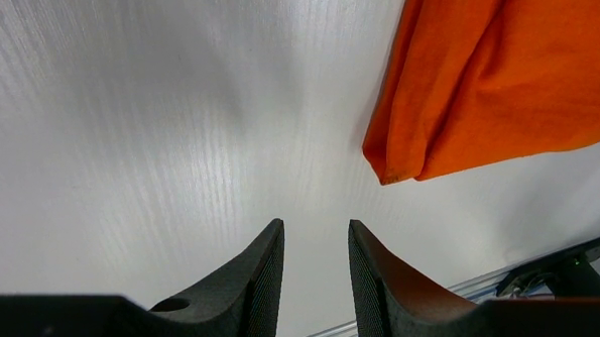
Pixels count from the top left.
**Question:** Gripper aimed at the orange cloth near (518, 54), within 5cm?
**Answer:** no

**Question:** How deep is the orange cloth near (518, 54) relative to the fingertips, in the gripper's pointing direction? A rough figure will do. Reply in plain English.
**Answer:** The along-axis distance from the fingertips to the orange cloth near (518, 54) works out to 7cm.

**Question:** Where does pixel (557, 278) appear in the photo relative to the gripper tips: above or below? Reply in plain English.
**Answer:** Pixel (557, 278) appears below the gripper tips in the photo.

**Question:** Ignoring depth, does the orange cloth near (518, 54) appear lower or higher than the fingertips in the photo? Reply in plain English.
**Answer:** The orange cloth near (518, 54) is higher in the photo.

